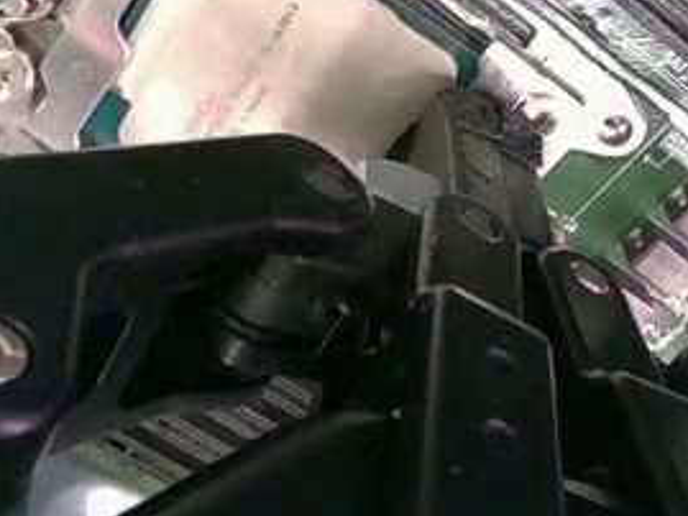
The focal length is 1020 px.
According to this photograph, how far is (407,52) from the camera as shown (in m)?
0.150

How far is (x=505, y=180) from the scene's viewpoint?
14.6 cm

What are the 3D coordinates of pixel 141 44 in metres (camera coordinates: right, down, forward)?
(-0.030, -0.032, 0.152)

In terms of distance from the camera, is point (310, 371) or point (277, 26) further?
point (277, 26)

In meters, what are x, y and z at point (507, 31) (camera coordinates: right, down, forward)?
(0.025, -0.034, 0.152)

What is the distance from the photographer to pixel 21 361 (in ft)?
0.235

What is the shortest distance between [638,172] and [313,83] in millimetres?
56

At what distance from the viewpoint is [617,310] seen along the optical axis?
125 millimetres

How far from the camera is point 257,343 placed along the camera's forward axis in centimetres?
10.8

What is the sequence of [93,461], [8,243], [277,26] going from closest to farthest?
[8,243] < [277,26] < [93,461]

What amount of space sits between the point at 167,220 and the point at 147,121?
6.9 cm

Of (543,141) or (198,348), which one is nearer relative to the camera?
(198,348)

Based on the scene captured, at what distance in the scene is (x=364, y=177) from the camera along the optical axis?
0.127m

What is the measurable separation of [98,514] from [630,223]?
116mm

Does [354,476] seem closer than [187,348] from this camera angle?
Yes

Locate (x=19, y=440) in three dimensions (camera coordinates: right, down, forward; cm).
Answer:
(-2.1, 1.2, 6.9)

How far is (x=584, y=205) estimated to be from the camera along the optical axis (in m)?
0.169

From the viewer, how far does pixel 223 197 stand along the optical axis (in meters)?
0.100

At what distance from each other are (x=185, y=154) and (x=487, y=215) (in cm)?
4.4

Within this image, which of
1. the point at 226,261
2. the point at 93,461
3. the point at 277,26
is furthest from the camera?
the point at 93,461

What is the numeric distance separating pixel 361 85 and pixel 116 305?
0.239ft

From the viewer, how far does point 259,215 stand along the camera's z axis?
0.330ft

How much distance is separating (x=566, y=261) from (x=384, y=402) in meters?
0.049
